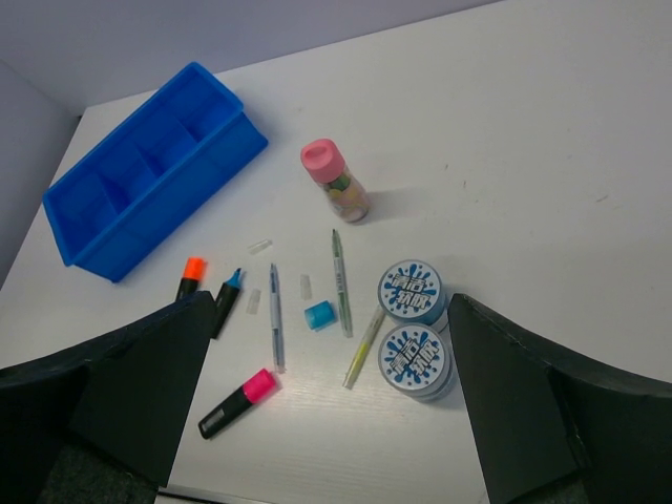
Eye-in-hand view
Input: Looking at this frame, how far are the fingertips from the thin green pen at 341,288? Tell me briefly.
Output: 34.9 cm in a straight line.
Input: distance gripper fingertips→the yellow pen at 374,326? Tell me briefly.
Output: 32.2 cm.
